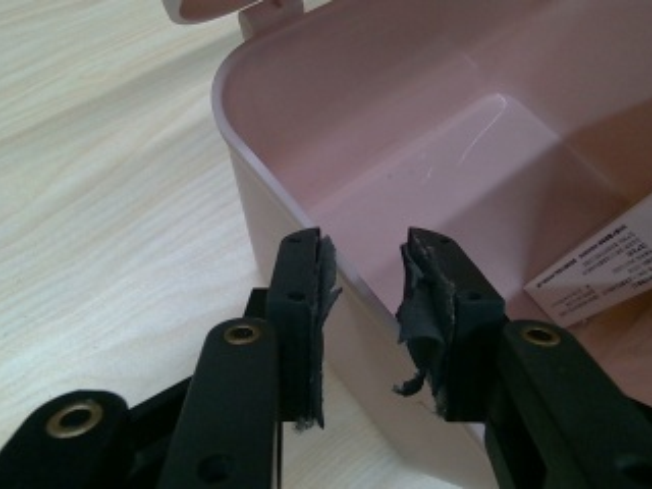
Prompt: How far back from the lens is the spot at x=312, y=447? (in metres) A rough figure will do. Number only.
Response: 0.20

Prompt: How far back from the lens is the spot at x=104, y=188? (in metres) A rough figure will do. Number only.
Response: 0.25

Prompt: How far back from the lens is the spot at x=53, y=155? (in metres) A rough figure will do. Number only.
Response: 0.25

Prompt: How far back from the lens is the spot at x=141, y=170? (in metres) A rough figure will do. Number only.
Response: 0.25

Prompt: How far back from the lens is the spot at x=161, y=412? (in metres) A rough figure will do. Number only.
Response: 0.07

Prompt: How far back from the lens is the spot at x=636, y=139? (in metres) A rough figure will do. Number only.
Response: 0.24

